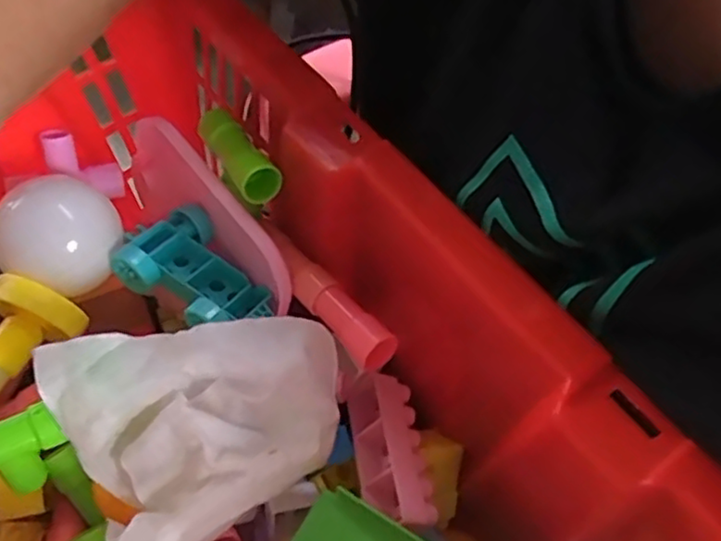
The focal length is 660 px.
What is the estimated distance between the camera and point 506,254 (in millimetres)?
244

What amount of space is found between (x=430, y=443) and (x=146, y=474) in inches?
4.94

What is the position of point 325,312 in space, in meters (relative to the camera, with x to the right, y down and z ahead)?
(-0.015, 0.019, 0.290)

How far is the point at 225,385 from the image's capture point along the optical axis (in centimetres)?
27.0

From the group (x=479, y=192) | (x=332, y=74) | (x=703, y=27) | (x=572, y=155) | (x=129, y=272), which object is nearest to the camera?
(x=703, y=27)

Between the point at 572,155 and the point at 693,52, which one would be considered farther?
the point at 572,155

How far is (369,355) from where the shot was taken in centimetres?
27.3

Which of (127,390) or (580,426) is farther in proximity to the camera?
(127,390)

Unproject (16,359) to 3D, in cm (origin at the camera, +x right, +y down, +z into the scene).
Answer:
(-15.4, 4.0, 29.3)

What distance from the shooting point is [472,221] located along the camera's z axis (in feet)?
0.83

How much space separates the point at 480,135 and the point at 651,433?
0.383 feet

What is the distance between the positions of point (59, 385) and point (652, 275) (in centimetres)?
20.8

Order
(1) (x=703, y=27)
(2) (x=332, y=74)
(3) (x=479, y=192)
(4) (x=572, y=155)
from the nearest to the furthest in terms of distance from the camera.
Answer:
(1) (x=703, y=27)
(4) (x=572, y=155)
(3) (x=479, y=192)
(2) (x=332, y=74)

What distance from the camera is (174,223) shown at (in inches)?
13.17

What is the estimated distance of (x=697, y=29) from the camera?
0.565 feet

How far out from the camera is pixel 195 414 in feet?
0.84

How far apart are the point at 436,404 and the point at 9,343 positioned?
19.6 cm

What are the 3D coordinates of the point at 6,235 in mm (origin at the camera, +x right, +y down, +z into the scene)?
(-164, -16, 304)

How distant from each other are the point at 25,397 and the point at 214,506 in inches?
4.39

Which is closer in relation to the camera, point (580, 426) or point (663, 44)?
point (663, 44)

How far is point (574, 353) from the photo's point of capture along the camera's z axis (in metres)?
0.22

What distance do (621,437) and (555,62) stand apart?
120mm

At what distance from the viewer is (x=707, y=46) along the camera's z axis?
0.17m
